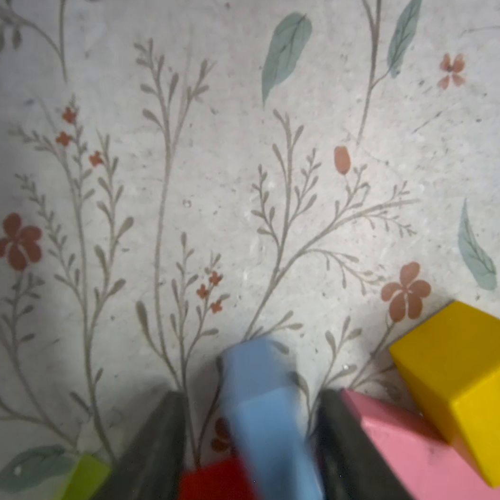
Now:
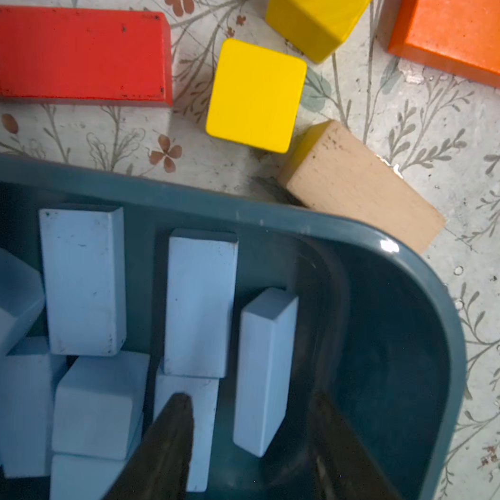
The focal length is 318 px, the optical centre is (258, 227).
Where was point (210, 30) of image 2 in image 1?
out of view
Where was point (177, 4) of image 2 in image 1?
out of view
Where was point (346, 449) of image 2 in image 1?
on the gripper
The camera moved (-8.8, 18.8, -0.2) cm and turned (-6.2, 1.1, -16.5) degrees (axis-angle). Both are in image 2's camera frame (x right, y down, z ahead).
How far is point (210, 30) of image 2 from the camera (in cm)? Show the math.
Same point in image 1: out of view, so can't triangulate
Depth ≈ 12.3 cm
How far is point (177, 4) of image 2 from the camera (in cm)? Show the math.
Same point in image 1: out of view, so can't triangulate
Depth ≈ 12.1 cm
